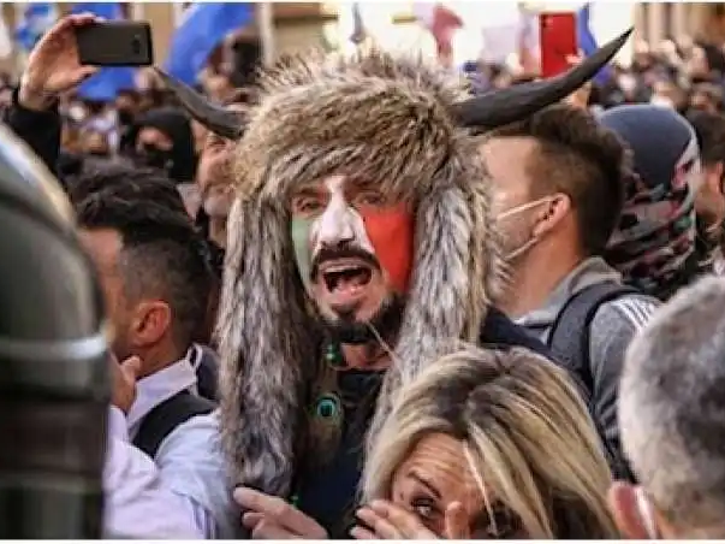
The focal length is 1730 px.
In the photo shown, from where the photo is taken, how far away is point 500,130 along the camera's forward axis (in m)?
2.98

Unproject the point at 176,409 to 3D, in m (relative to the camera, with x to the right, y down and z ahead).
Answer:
(-0.28, 0.21, 2.63)

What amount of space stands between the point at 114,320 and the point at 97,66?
1.66ft

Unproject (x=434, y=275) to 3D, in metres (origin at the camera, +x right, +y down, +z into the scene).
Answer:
(0.09, 0.00, 2.28)

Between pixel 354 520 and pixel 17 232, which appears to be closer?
pixel 17 232

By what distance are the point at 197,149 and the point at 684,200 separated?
98.4 inches

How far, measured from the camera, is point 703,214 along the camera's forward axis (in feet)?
14.6

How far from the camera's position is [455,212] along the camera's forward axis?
230 centimetres

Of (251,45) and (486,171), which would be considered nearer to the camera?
(486,171)

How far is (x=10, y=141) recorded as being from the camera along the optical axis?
2.48 feet

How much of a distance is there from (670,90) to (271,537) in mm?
9063

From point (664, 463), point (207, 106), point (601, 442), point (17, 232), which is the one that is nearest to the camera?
point (17, 232)

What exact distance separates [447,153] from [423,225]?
0.12 metres

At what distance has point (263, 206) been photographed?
2350 millimetres

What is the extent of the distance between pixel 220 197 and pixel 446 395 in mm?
1886

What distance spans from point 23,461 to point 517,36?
21.3 feet

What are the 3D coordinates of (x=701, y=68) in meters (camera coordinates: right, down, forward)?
(2.63, -1.58, 13.48)

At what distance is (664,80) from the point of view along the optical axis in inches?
505

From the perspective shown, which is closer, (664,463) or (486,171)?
(664,463)

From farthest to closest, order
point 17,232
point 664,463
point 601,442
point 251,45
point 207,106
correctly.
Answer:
point 251,45 > point 207,106 > point 601,442 > point 664,463 > point 17,232

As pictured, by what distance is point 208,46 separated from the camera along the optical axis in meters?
6.26

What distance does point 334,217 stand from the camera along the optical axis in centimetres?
228

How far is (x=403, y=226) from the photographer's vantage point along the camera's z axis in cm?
231
